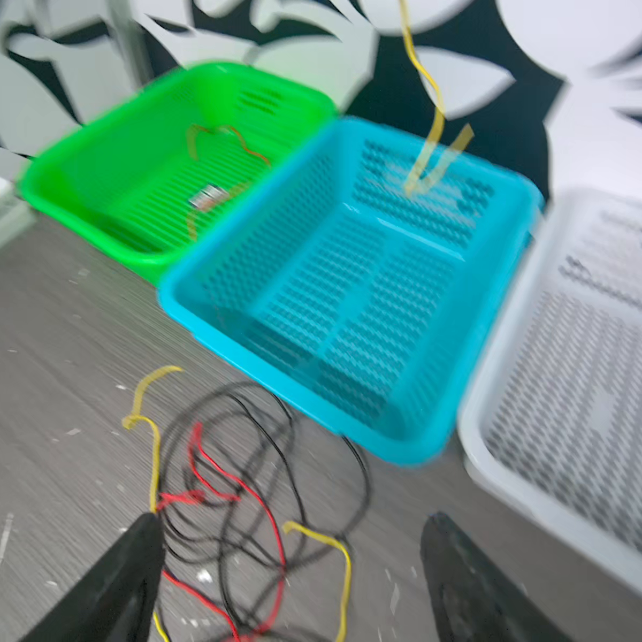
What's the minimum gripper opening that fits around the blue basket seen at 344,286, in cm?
Maybe 25.7 centimetres.

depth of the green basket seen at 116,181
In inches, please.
The camera is 19.9 inches from the green basket seen at 116,181.

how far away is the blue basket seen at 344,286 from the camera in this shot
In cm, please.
Approximately 44.7 centimetres.

